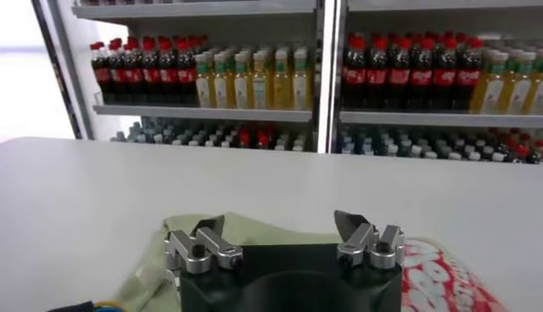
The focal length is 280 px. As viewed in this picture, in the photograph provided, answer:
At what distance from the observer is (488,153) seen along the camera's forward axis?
0.986m

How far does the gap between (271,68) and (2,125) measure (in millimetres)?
2196

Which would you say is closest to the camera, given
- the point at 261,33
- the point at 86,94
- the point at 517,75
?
the point at 517,75

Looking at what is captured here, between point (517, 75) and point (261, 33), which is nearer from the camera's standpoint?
point (517, 75)

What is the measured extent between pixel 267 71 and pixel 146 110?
0.495m

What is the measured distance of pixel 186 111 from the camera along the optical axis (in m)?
1.054

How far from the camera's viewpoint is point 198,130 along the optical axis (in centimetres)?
125.4

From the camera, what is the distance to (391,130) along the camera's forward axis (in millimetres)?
1152

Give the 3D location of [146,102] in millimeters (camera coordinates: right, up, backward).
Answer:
(-504, 233, -1103)

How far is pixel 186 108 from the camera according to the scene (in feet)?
3.456

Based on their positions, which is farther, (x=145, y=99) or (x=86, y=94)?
(x=86, y=94)

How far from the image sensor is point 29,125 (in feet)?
6.551

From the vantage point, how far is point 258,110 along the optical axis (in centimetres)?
102.7

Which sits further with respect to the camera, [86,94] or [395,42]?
[86,94]

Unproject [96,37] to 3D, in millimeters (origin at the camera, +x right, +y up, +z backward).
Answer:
(-1028, 714, -1604)

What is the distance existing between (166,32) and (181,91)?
40.9cm

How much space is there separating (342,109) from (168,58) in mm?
660

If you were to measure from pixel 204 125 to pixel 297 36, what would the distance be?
578 mm

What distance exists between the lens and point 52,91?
186.3cm

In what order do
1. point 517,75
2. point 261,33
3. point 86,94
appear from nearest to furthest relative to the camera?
point 517,75
point 261,33
point 86,94

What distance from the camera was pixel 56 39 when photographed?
1.635 m

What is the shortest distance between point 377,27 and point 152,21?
998 mm

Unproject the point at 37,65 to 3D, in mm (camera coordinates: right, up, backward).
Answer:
(-1527, 617, -1792)
